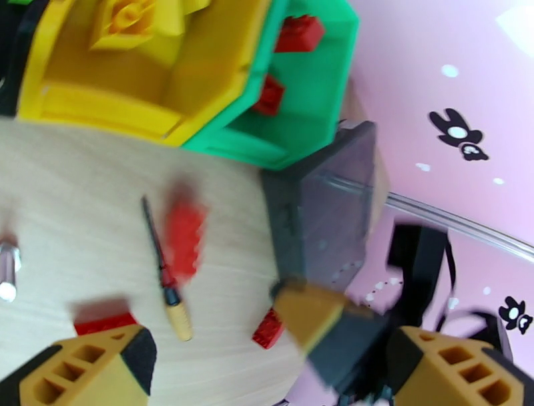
Homework: in the wrist camera image, how far above or below the gripper axis is the yellow bin seen at (101, 107) in mm? 76mm up.
Homework: in the wrist camera image, how far above or below the gripper axis is the yellow brick seen at (131, 20) in mm? 126mm up.
Homework: in the wrist camera image, how far above or below the gripper axis is the joined green bin seen at (314, 113) in mm? 48mm up.
Lateral shift needed to align the end effector with the joined green bin seen at (314, 113) in mm? 41mm to the right.
